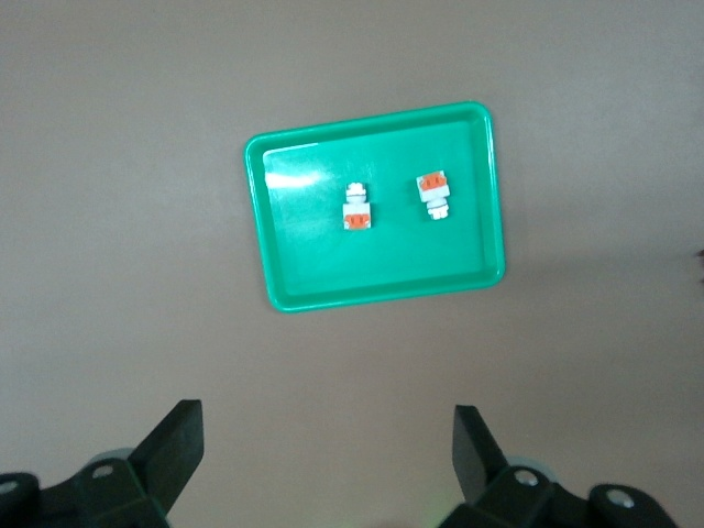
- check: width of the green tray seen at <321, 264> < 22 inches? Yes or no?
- yes
